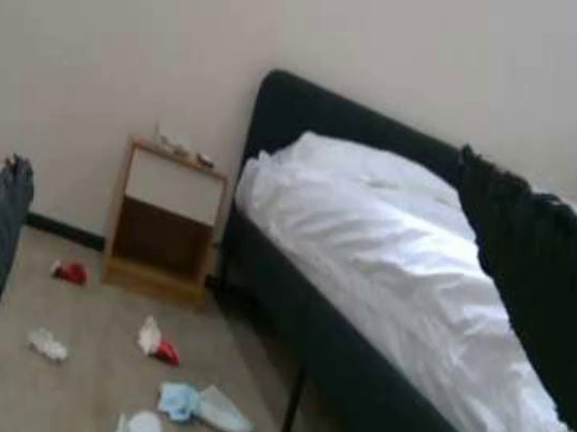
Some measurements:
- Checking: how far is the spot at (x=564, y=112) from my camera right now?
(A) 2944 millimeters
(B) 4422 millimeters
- A
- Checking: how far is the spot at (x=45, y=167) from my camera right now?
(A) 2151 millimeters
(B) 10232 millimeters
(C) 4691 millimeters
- A
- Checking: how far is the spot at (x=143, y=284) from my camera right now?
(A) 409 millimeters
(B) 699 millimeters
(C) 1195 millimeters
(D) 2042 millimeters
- D
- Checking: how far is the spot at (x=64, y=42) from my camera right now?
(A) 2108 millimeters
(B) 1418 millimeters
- A
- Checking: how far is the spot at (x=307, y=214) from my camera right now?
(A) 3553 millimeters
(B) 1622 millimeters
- B
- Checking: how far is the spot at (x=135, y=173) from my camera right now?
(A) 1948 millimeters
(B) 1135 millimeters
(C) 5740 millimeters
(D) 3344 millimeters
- A
